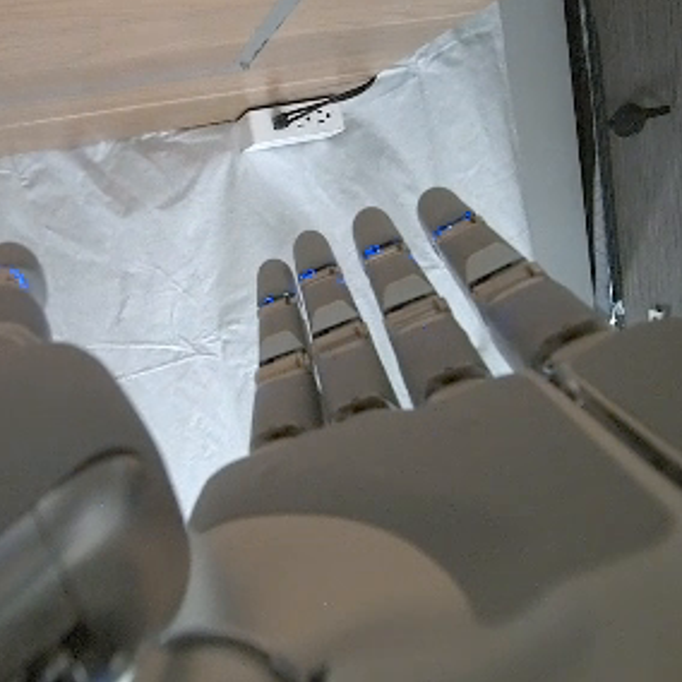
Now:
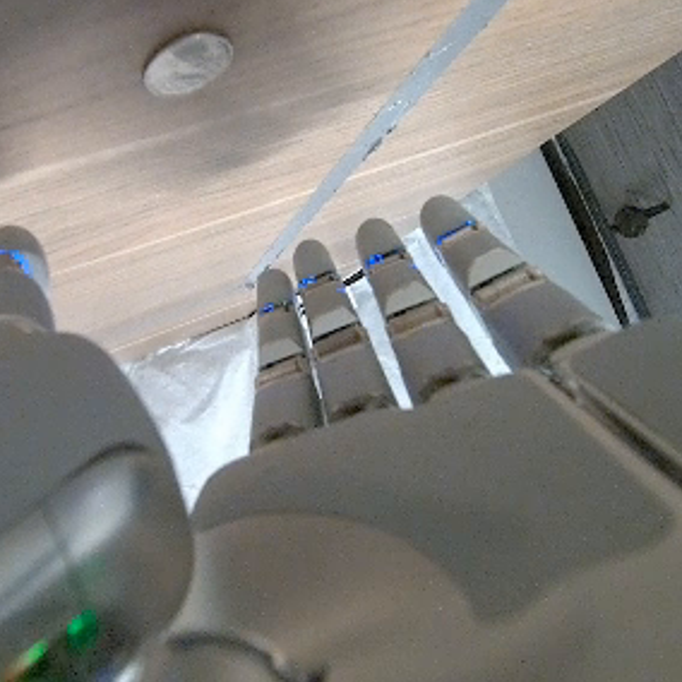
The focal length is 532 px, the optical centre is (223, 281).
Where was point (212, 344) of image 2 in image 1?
[196, 140]
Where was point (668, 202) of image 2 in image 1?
[670, 106]
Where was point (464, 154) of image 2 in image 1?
out of view
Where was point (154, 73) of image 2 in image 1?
out of view
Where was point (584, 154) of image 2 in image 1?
[607, 39]
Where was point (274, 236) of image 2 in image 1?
out of view
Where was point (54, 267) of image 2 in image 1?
out of view
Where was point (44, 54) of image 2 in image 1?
out of view
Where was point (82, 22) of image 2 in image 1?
out of view
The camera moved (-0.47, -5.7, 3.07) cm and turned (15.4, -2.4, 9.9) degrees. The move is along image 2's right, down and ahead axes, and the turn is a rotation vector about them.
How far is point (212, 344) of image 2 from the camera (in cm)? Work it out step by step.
In image 1: (196, 140)
Lens distortion: small, but non-square pixels can throw off triangulation
Depth by eye ≈ 78.8 cm
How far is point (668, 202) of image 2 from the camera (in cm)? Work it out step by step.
In image 1: (670, 106)
Lens distortion: small, but non-square pixels can throw off triangulation
Depth by eye ≈ 151.8 cm
